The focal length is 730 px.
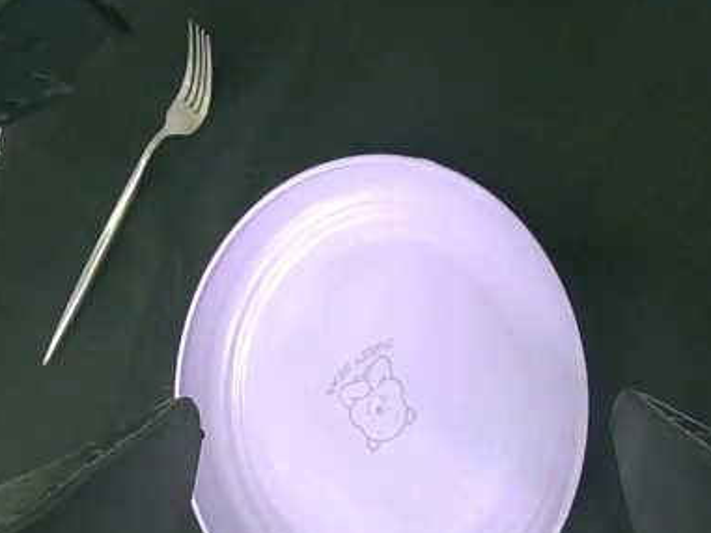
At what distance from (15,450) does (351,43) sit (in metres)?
0.323

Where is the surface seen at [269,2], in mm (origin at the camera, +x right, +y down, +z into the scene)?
(-42, -132, 383)

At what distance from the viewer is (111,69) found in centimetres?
45.4

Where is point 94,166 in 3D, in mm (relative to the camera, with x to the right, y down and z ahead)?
(-154, -58, 451)

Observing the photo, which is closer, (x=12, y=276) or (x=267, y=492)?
(x=267, y=492)

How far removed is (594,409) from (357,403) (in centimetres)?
10.3

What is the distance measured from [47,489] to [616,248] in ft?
0.700

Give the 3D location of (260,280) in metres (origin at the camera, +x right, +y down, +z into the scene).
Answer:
(-0.044, 0.007, 0.344)

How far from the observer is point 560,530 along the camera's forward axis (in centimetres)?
23.2

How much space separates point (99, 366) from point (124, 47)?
0.187 meters

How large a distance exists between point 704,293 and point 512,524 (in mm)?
107

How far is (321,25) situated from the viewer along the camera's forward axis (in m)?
0.360

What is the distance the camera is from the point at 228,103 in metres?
0.390

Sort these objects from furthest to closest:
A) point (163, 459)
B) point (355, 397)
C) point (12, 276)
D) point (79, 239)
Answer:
1. point (12, 276)
2. point (79, 239)
3. point (355, 397)
4. point (163, 459)

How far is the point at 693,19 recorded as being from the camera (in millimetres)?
256

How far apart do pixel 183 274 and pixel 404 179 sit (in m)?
0.152

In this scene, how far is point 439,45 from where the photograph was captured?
318 millimetres

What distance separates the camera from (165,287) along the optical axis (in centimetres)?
39.9

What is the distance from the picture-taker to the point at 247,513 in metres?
0.329

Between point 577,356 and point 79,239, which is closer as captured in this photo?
point 577,356

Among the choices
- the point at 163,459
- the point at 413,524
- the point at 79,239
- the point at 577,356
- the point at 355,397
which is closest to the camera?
the point at 163,459

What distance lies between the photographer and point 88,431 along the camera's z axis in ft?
1.377

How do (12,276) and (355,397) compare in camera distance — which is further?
(12,276)
